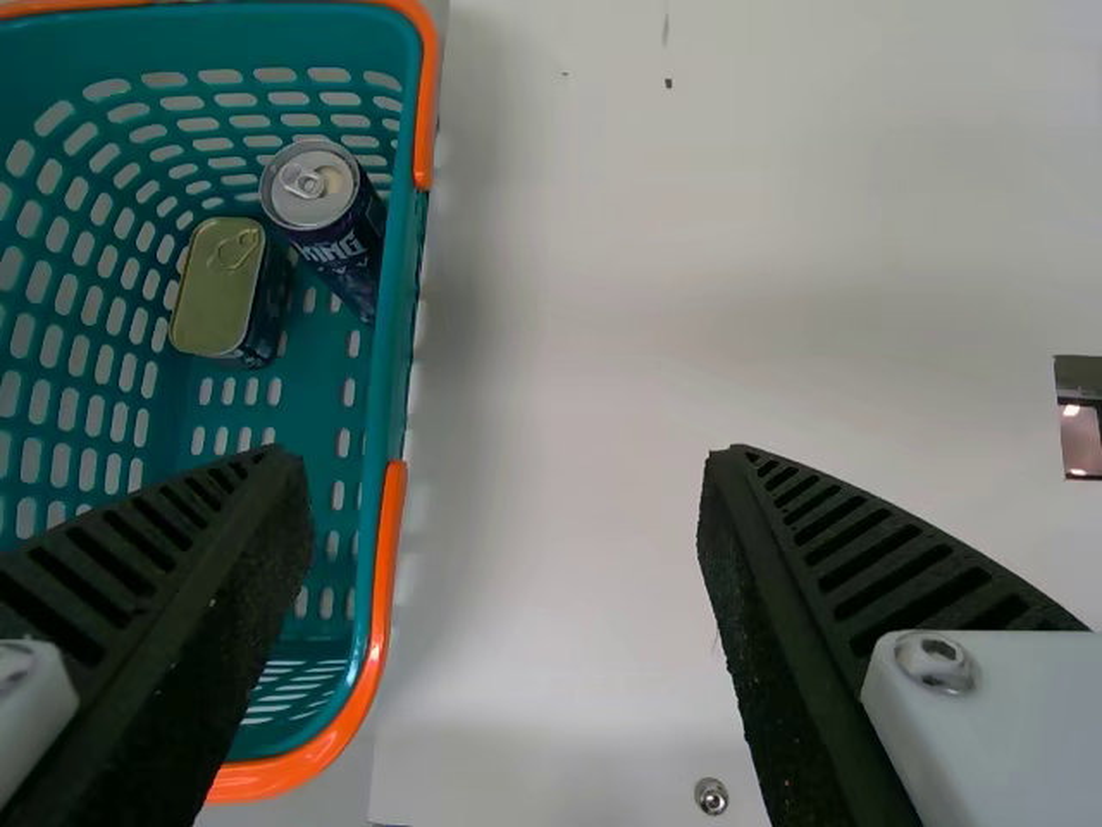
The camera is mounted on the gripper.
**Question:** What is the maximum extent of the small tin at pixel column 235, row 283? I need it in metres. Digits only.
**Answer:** 0.102

